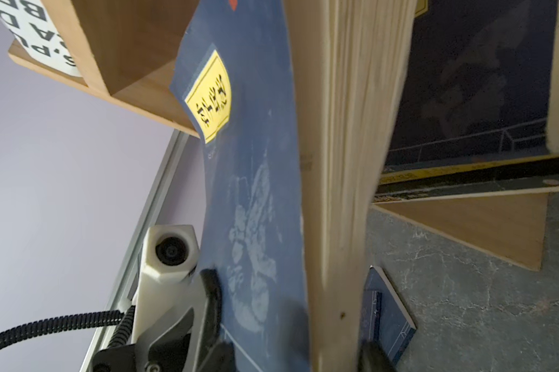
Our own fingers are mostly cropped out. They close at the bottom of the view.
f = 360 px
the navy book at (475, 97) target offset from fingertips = 84 millimeters to the right / 34 millimeters up / 98 millimeters forward.
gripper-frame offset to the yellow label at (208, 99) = 36 millimeters to the left / 36 millimeters up / 90 millimeters forward.
